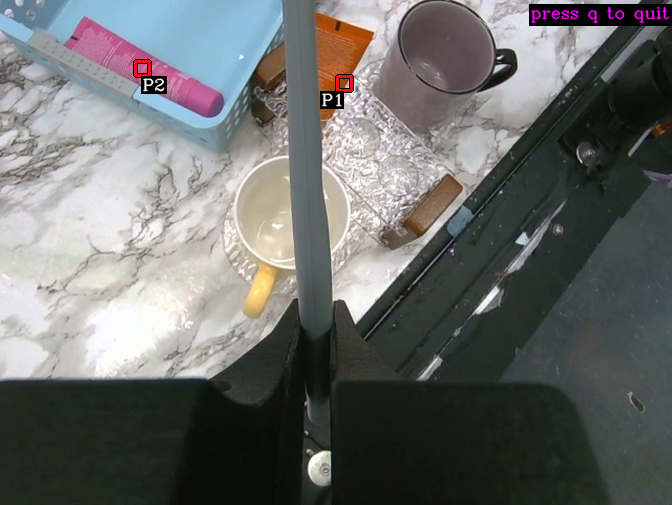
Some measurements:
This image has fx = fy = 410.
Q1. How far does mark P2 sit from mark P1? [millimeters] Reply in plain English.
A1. Close to 193 mm.

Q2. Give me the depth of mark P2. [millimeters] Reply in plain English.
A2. Approximately 360 mm.

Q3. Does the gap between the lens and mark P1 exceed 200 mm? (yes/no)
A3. yes

